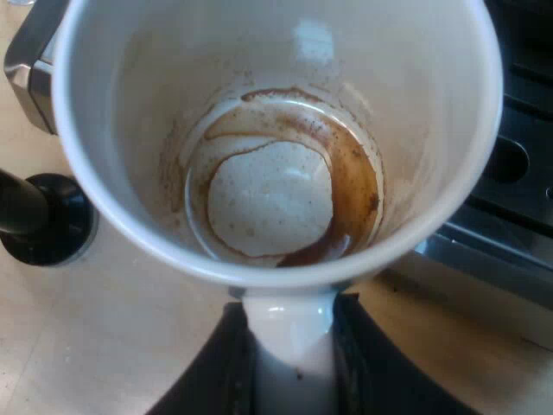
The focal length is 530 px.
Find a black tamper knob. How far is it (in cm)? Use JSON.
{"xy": [43, 220], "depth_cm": 26.3}
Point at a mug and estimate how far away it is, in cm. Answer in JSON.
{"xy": [268, 199], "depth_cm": 16.0}
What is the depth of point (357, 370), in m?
0.084
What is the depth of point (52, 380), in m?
0.269
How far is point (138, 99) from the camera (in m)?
0.124
